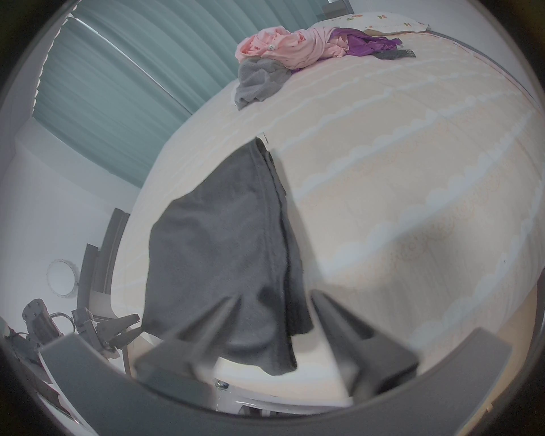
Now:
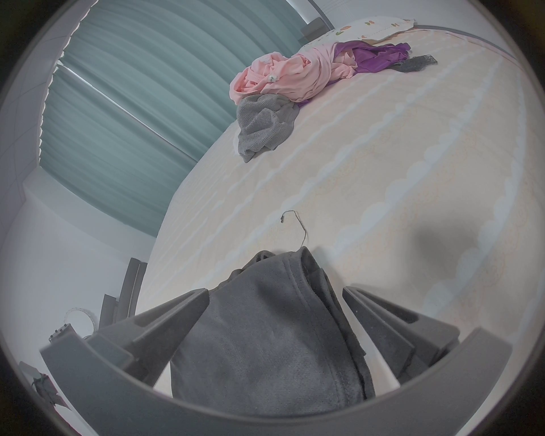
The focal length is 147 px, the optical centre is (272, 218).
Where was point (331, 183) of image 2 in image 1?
[290, 117]
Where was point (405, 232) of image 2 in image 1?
[322, 136]
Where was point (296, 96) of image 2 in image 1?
[290, 64]
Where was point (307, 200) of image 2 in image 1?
[273, 127]
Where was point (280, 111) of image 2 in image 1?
[273, 73]
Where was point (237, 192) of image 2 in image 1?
[228, 129]
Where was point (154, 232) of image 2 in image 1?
[142, 180]
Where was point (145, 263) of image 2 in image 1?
[128, 213]
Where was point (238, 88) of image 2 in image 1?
[243, 50]
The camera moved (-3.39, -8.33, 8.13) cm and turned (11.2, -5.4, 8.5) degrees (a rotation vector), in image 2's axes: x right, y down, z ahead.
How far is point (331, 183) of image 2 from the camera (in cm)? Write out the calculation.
Match in image 1: (290, 117)
Lens distortion: too large to triangulate
Depth ≈ 14.6 cm
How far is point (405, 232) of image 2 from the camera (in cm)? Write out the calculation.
Match in image 1: (322, 136)
Lens distortion: too large to triangulate
Depth ≈ 8.3 cm
